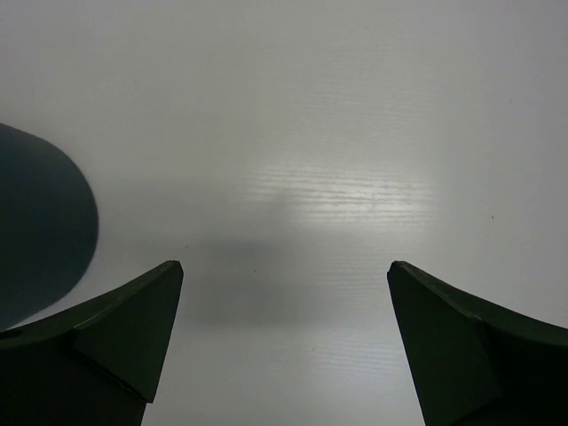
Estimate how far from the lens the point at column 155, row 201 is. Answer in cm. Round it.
29 centimetres.
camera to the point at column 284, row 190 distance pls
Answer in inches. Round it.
12 inches.
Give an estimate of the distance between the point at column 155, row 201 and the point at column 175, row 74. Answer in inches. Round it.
4 inches.
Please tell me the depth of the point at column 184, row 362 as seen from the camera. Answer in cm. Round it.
30 centimetres.
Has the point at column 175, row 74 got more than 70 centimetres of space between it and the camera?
Nope.
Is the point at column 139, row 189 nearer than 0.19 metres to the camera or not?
Nope.
